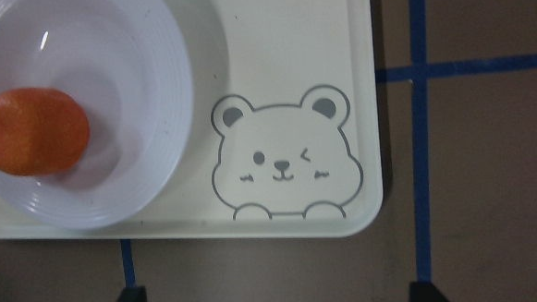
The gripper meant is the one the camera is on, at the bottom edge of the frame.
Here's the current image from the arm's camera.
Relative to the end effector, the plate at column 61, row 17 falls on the left.
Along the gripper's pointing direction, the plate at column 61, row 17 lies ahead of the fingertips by 20 centimeters.
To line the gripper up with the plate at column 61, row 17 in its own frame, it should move 16 centimeters left and 13 centimeters up.
